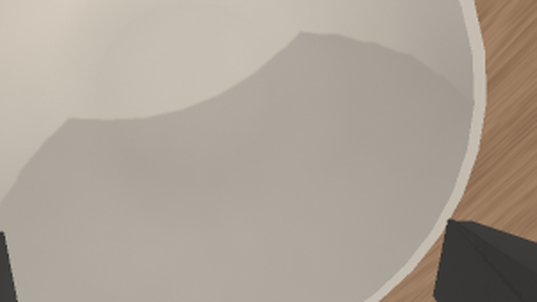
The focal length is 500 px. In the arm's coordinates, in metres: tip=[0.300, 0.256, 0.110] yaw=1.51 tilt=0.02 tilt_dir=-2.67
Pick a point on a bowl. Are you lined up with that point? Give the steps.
Bowl: pixel (190, 79)
Spot straight below the gripper: (213, 123)
Gap right in the picture ≈ -0.007 m
Gap up in the picture ≈ 0.016 m
Picture right, in the arm's axes = (cos(yaw), sin(yaw)) = (cos(1.51), sin(1.51)) = (0.061, 0.998)
Picture up, in the arm's axes = (-sin(yaw), cos(yaw)) = (-0.998, 0.061)
Move = gap right × picture right + gap up × picture up = -0.007 × (0.061, 0.998) + 0.016 × (-0.998, 0.061) = (-0.016, -0.006) m
Target = tip + move = (0.300, 0.256) + (-0.016, -0.006) = (0.284, 0.250) m
Length of the move = √((-0.016)² + (-0.006)²) = 0.017 m
Lined up (within 0.02 m)? 0.017 < 0.02, so yes
